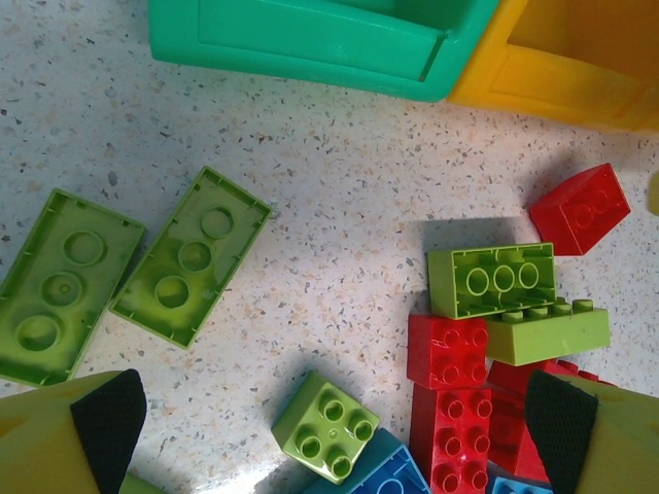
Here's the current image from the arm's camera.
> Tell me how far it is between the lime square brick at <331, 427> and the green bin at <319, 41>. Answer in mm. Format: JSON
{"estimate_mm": 149}
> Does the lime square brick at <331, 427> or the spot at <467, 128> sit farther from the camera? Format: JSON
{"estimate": "spot at <467, 128>"}
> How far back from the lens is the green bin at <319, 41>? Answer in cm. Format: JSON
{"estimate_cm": 14.5}
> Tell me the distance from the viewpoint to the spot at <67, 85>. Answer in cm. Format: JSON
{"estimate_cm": 15.0}
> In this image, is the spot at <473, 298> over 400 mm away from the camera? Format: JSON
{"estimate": false}
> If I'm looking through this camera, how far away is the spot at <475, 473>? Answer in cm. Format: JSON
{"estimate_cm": 18.1}
